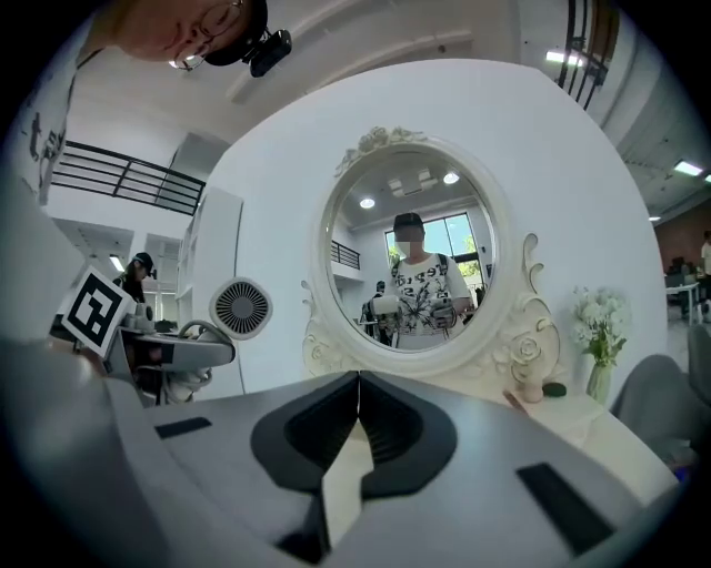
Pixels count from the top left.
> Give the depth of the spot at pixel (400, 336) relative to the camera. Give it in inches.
15.7 inches
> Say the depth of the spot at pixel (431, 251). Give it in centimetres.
39.8 centimetres
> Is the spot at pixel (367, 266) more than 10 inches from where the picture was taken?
yes
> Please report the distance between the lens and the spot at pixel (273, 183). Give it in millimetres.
771 millimetres
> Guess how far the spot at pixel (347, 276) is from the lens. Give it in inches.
19.8 inches
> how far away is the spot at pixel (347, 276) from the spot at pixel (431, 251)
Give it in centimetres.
24.8 centimetres
